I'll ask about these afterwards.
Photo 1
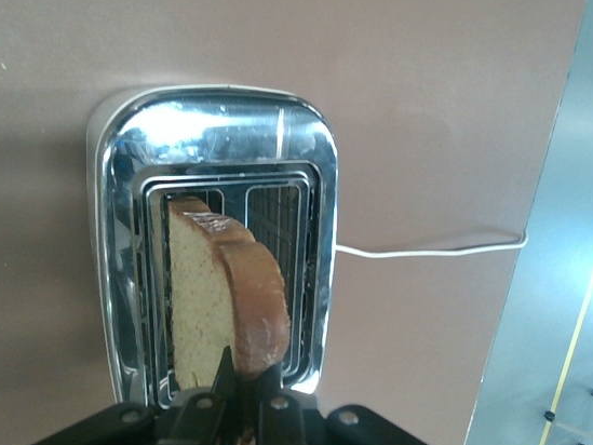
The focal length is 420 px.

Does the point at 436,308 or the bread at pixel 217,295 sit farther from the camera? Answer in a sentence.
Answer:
Checking the point at 436,308 against the bread at pixel 217,295, the farther from the camera turns out to be the point at 436,308.
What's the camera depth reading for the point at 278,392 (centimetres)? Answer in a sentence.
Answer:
The depth of the point at 278,392 is 12.5 cm.
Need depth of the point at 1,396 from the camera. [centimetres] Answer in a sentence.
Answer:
The point at 1,396 is at a depth of 38.7 cm.
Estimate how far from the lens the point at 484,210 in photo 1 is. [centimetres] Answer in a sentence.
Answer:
Relative to the camera, the point at 484,210 in photo 1 sits at a depth of 65.0 cm.
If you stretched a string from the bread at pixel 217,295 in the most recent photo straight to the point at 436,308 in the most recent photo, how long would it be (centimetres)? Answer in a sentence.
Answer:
Going straight from the bread at pixel 217,295 in the most recent photo to the point at 436,308 in the most recent photo covers 57.2 cm.
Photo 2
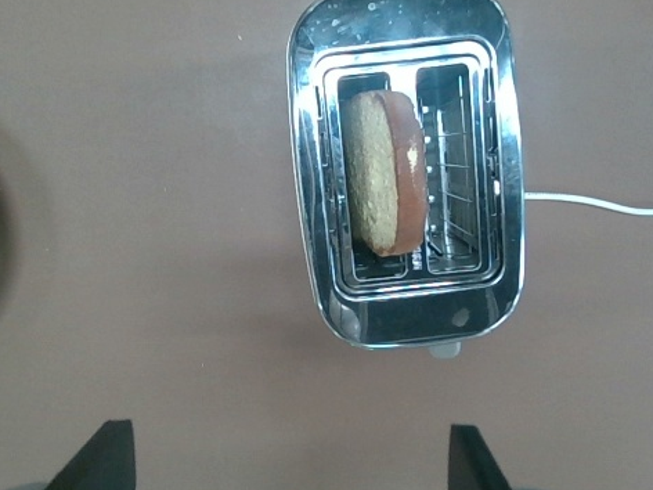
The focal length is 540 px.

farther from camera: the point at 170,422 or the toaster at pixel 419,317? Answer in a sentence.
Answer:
Between the point at 170,422 and the toaster at pixel 419,317, the one lying at greater depth is the point at 170,422.
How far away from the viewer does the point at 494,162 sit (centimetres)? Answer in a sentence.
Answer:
The point at 494,162 appears at a camera distance of 36.7 cm.
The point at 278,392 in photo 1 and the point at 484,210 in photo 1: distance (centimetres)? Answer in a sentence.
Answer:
From the point at 278,392 in photo 1 to the point at 484,210 in photo 1 it is 60.5 cm.
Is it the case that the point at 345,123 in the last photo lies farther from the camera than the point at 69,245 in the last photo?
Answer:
No
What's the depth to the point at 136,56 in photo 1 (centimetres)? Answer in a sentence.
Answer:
From where the picture was taken, the point at 136,56 in photo 1 is about 36.8 cm away.
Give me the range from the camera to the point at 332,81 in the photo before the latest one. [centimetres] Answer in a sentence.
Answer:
The camera is separated from the point at 332,81 in the photo before the latest one by 46.7 cm.
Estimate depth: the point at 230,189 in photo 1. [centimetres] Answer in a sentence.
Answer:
The range from the camera to the point at 230,189 in photo 1 is 25.1 cm.
